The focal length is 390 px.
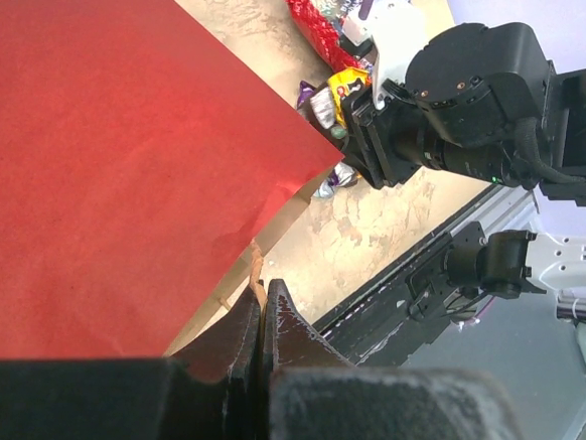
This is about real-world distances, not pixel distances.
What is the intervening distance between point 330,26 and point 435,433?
505mm

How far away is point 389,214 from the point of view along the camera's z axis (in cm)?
57.9

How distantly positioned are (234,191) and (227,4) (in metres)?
0.376

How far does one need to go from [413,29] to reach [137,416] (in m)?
0.348

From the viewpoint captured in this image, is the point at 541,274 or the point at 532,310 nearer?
the point at 541,274

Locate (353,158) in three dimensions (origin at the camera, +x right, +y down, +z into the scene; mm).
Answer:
(66, -67, 428)

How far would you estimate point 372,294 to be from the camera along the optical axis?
548 mm

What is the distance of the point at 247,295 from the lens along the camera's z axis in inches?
4.83

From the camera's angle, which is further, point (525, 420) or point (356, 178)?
point (525, 420)

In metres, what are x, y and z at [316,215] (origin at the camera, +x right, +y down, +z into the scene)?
(0.031, -0.005, 0.510)

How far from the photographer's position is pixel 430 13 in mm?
665

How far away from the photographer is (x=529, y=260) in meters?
0.494

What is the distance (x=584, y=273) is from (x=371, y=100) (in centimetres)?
32.3

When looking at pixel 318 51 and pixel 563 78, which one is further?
pixel 318 51

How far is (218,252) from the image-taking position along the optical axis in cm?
17.1

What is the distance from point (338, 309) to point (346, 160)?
199mm

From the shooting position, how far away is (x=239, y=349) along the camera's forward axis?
0.081 metres

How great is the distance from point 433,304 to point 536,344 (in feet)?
1.031

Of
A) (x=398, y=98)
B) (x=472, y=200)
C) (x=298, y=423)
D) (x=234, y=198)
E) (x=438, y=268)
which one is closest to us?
(x=298, y=423)

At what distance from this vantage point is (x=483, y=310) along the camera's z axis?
67.1cm

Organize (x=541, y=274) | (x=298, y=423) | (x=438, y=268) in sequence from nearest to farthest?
1. (x=298, y=423)
2. (x=541, y=274)
3. (x=438, y=268)

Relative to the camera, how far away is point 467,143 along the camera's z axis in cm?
26.4

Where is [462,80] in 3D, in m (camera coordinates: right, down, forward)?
(0.098, -0.081, 0.227)
